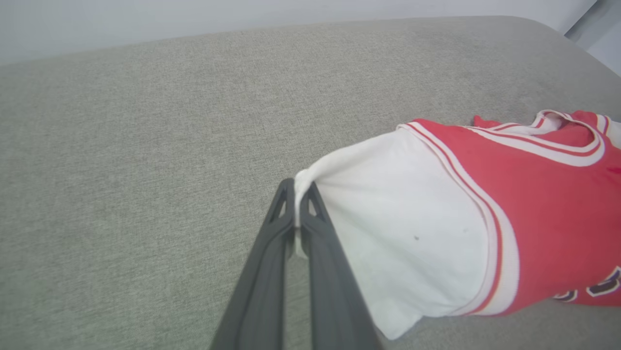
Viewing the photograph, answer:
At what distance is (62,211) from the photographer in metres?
0.161

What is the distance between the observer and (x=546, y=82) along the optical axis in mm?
303

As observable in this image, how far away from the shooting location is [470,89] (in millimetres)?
270

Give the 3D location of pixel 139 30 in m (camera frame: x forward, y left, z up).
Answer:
(0.413, 0.305, 0.247)

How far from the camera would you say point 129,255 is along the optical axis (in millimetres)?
150

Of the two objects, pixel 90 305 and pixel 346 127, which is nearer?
pixel 90 305

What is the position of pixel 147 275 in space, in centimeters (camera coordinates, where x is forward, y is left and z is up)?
(14.5, 10.2, -6.8)

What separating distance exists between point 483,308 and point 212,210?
17.9 cm

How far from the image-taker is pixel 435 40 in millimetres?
330

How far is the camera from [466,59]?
30.9 centimetres

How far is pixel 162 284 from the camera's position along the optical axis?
0.144 meters

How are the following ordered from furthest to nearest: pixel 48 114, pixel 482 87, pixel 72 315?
pixel 482 87
pixel 48 114
pixel 72 315

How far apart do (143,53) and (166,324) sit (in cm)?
28.7

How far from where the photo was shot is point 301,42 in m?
0.297

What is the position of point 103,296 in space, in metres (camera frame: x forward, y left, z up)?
(0.137, 0.125, -0.078)

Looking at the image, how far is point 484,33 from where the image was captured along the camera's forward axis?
0.365 meters

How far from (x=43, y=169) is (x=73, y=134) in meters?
0.036

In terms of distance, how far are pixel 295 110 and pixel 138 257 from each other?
0.552 feet

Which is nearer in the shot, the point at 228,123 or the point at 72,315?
the point at 72,315

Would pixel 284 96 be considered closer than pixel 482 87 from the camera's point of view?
Yes

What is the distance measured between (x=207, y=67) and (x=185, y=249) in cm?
19.4

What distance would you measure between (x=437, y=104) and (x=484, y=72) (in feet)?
0.375

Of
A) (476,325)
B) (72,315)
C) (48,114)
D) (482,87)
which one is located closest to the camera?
(72,315)
